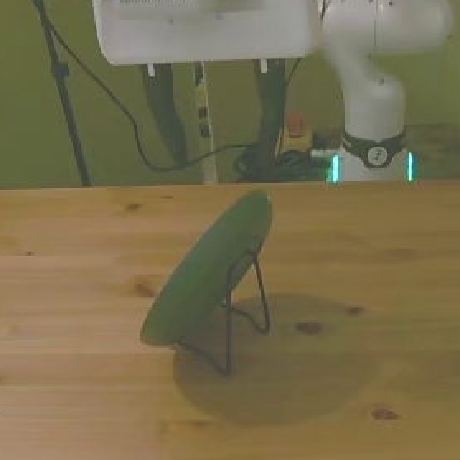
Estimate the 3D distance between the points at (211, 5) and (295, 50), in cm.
8.0
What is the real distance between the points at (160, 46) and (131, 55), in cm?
3.3
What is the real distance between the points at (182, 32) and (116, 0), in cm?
6.7
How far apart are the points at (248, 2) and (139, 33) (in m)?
0.106
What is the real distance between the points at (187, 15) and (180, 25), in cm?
1.1
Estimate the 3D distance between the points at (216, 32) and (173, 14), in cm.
4.1
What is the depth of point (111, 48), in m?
0.566
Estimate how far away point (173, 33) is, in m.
0.538
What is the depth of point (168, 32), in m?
0.539
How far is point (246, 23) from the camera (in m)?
0.511
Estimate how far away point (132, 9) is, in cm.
54.6
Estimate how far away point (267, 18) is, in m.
0.503
